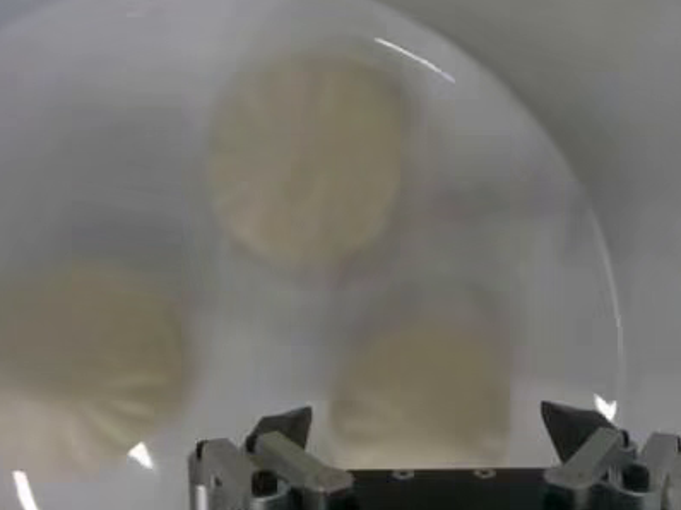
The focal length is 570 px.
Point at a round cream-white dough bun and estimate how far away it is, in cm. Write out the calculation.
Location: (64, 348)
Endpoints: (36, 275), (90, 470)
Apparent span = √((90 − 36)² + (470 − 275)²) = 202 px
Real span ≈ 7.9 cm
Distance = focal length × real span / apparent span = 570 × 7.9 / 202 = 22.3 cm
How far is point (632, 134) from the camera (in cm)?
27.1
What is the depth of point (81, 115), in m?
0.21
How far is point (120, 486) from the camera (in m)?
0.23
